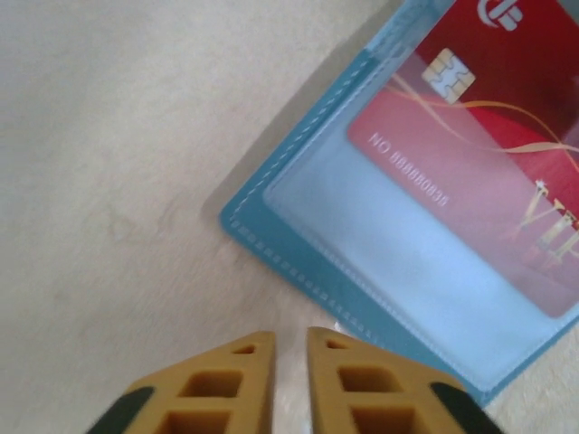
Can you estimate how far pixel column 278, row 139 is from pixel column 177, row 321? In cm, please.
6.1 centimetres
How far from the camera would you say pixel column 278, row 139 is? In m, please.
0.096 metres
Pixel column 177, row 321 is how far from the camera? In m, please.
0.106 metres
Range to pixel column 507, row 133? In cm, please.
8.9 centimetres
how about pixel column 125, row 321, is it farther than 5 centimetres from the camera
yes
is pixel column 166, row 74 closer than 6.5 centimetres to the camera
no
